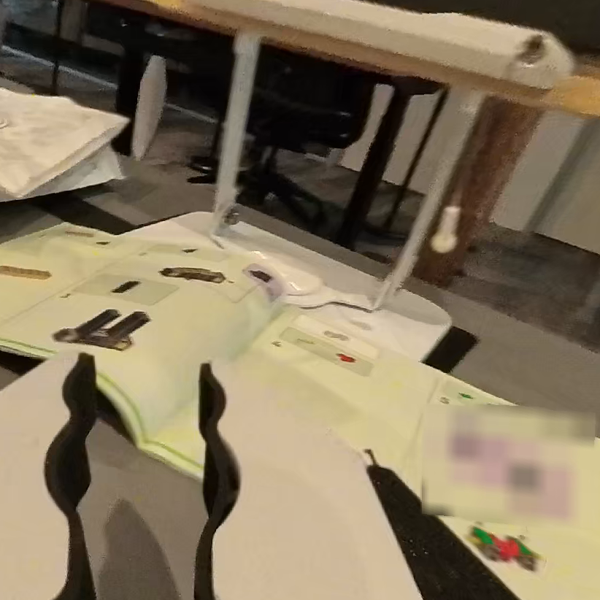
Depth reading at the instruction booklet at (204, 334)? I'd estimate 30.3 centimeters.
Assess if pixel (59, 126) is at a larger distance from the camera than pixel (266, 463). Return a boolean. true
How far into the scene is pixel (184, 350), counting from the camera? 28.5 centimeters from the camera.
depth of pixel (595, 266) About 346.4 centimeters.
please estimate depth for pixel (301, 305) That's 40.7 centimeters.
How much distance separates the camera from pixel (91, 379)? 11.7 centimeters or so.
